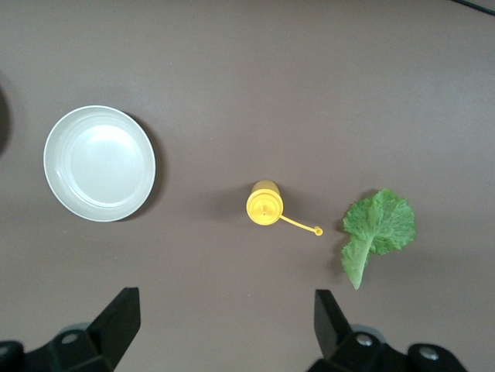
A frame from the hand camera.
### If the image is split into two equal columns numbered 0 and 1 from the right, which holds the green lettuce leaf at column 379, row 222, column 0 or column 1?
column 0

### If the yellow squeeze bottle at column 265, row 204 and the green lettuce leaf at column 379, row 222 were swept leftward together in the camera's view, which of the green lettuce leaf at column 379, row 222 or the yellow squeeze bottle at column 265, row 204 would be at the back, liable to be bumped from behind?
the green lettuce leaf

